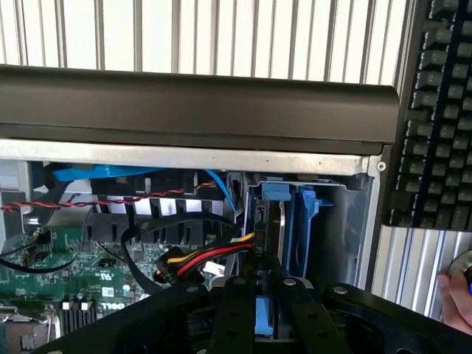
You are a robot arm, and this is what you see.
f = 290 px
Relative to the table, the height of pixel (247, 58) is 0.0 inches.
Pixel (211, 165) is 6.8 inches above the table.
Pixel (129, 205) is 3.9 inches above the table.
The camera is 12.7 inches above the table.
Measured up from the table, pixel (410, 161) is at 1.5 inches.
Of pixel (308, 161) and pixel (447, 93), pixel (447, 93) is lower.
